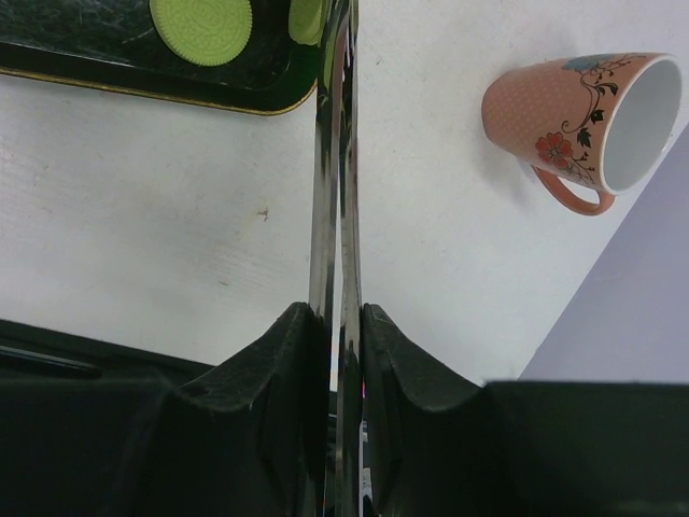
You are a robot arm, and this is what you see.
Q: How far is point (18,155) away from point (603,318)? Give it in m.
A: Best guess: 0.594 metres.
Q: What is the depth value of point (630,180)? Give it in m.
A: About 0.273 metres from the camera.
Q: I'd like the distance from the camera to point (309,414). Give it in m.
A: The camera is 0.119 metres from point (309,414).
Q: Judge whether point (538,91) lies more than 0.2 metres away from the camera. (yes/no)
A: Yes
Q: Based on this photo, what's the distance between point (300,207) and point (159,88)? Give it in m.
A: Close to 0.106 metres.
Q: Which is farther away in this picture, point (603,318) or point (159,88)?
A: Point (603,318), it's more distant.
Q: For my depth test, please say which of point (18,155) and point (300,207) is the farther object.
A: Looks like point (300,207).
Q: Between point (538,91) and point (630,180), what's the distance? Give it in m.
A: About 0.084 metres.
